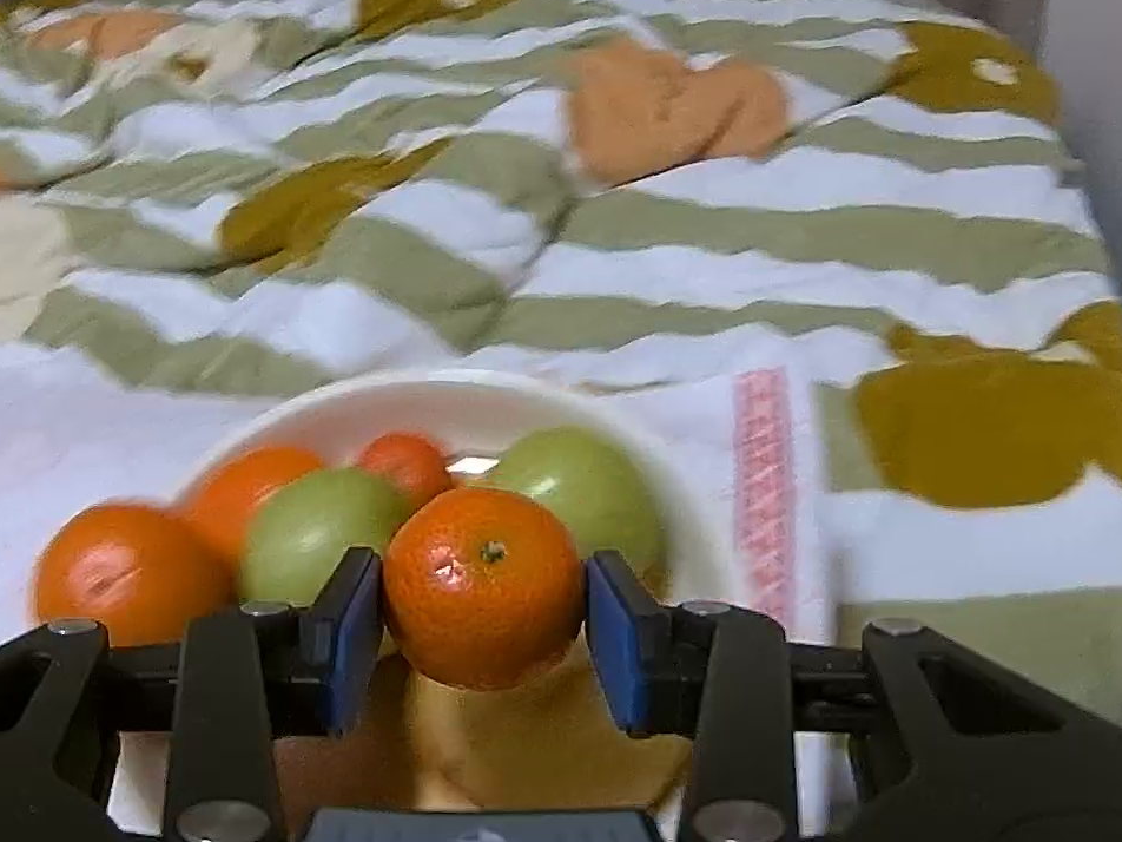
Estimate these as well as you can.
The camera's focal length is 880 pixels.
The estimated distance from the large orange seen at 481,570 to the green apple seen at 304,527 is one hundred four millimetres.
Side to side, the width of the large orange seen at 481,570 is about thirty millimetres.
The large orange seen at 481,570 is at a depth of one hundred twenty-seven millimetres.
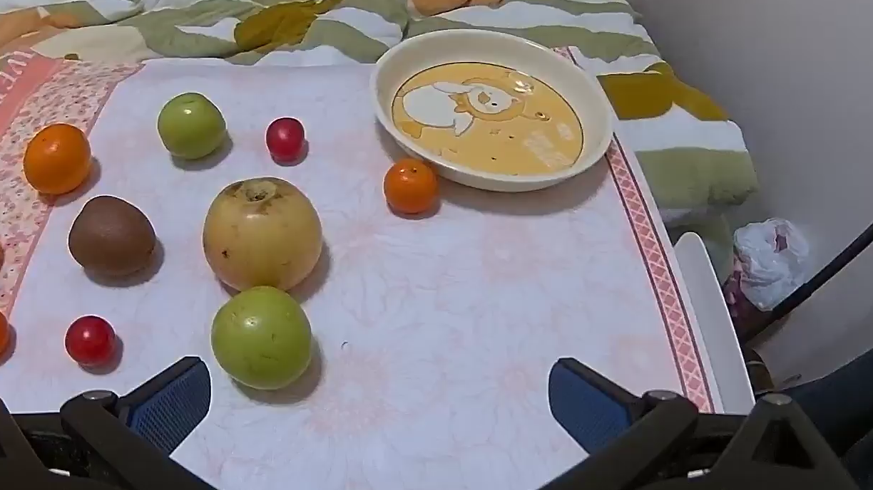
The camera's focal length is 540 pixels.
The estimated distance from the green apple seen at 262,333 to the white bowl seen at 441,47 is three hundred twenty-six millimetres.
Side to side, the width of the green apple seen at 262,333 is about fifty-two millimetres.
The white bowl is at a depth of four hundred sixty-eight millimetres.
